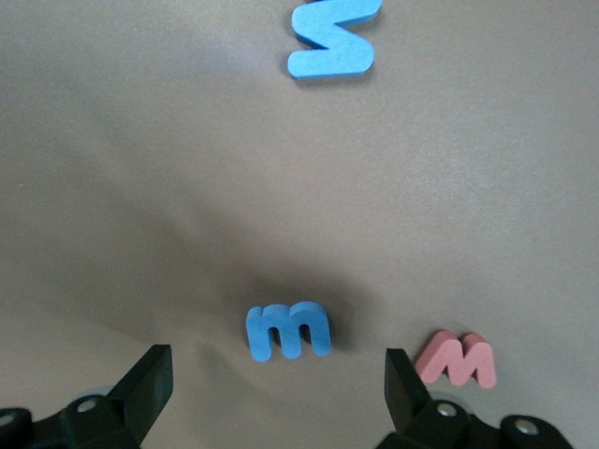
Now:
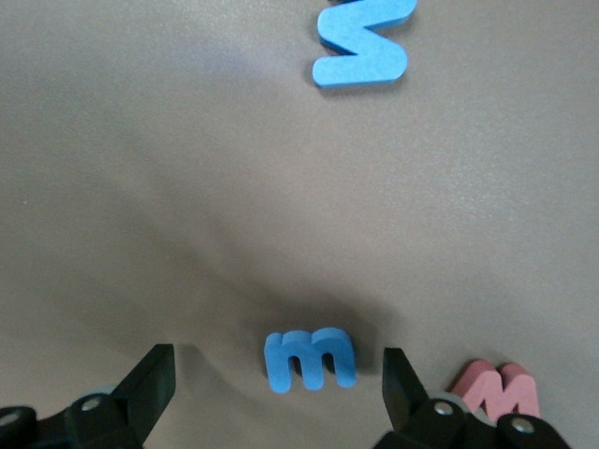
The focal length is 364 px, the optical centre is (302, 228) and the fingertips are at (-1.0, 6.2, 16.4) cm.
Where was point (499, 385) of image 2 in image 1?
[460, 352]
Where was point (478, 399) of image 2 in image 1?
[441, 366]
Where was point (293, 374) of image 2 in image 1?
[273, 344]
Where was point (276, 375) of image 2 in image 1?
[257, 345]
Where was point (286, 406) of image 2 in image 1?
[267, 374]
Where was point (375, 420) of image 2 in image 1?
[349, 387]
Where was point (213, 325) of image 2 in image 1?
[198, 299]
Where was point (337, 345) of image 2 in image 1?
[313, 317]
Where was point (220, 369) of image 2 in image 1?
[204, 340]
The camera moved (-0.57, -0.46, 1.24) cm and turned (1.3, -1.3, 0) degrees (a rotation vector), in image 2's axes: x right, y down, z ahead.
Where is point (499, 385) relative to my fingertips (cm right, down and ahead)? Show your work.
Match in image 1: (460, 352)
Lens distortion: small
Without the rotation = (460, 352) rotated by (-1.3, 1.3, 0) degrees = (471, 363)
Parallax in x = 471 − 499 = -28 px
Pixels from centre = 471 − 302 = 169 px
Depth = (focal length × move right − pixels from centre × move ahead) / parallax = (364 × (-0.57) − 169 × 1.24) / (-28) = (-207.48 − 209.56) / (-28) = -417.04 / (-28) = 14.9 cm
Right of the camera ≈ 8.2 cm
Down from the camera ≈ 6.5 cm
Offset = (right, down, depth) − fingertips = (8.2, 6.5, 14.9) − (-1.0, 6.2, 16.4) = (9.2, 0.3, -1.5) cm
Between the fingers? no
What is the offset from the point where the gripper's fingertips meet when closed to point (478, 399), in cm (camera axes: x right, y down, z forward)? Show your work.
Match in image 1: (441, 366)
Lens distortion: small
Without the rotation = (441, 366) rotated by (-1.3, 1.3, 0) degrees = (452, 377)
Parallax in x = 452 − 478 = -26 px
Pixels from centre = 452 − 302 = 150 px
Depth = (focal length × move right − pixels from centre × move ahead) / parallax = (364 × (-0.57) − 150 × 1.24) / (-26) = (-207.48 − 186) / (-26) = -393.48 / (-26) = 15.1 cm
Right of the camera = (x − centre x) × depth / focal length = (478 − 302) × 15.1 / 364 = 7.3 cm
Down from the camera = (y − centre y) × depth / focal length = (399 − 228) × 15.1 / 364 = 7.1 cm
Offset = (right, down, depth) − fingertips = (7.3, 7.1, 15.1) − (-1.0, 6.2, 16.4) = (8.3, 0.9, -1.3) cm
Between the fingers? no
